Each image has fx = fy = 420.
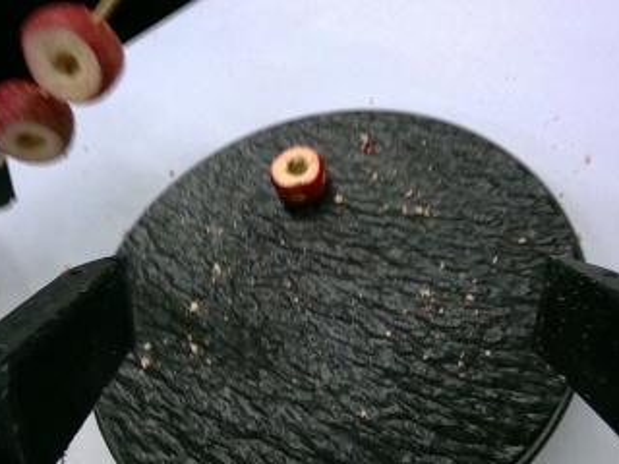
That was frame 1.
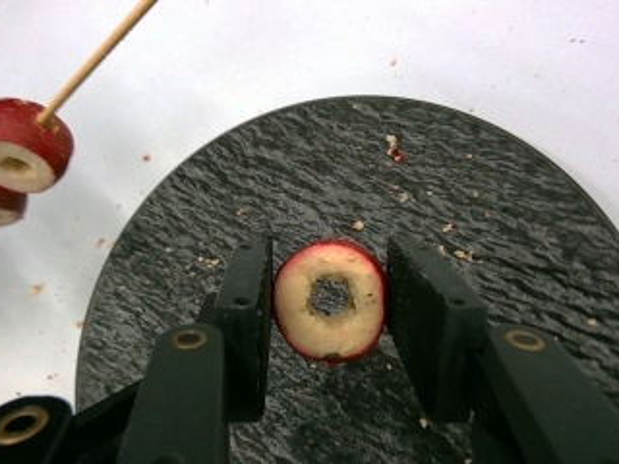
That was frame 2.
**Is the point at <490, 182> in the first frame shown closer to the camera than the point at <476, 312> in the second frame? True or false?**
False.

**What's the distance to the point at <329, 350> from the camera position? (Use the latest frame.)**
Approximately 3.6 in.

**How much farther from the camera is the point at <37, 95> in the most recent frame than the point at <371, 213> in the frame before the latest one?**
2.8 in.

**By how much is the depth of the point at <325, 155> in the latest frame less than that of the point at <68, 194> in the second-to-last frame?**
4.6 in.

